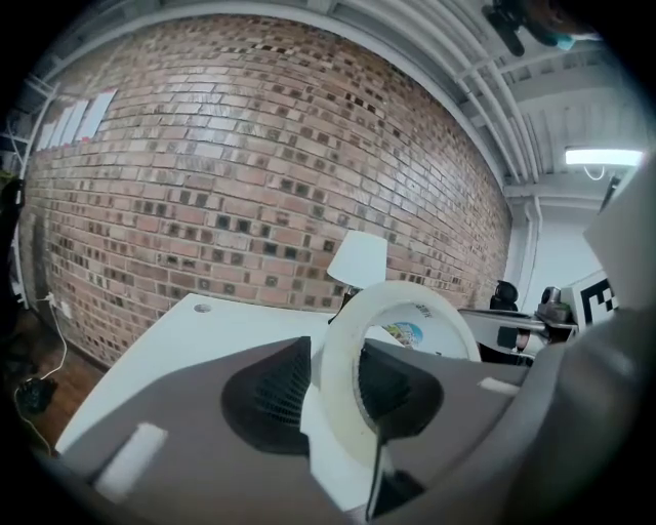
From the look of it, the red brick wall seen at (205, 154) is 0.398 m from the camera.
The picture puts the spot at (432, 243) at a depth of 0.819 m.
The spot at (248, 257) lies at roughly 0.521 m from the camera.
